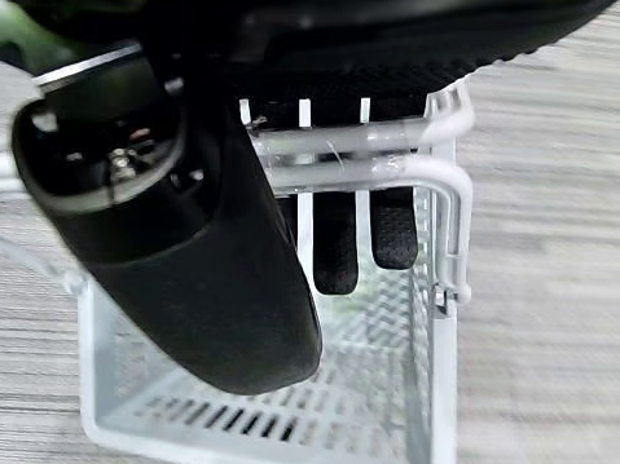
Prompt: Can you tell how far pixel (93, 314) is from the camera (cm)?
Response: Around 29.5 centimetres.

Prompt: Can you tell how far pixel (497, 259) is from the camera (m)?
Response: Somewhere near 0.649 metres.

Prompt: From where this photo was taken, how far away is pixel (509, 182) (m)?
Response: Somewhere near 0.680 metres.

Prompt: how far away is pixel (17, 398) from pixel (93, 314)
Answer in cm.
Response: Approximately 40.7 centimetres.

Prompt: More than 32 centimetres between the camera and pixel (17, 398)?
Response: yes

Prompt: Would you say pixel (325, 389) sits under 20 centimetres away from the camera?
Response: no

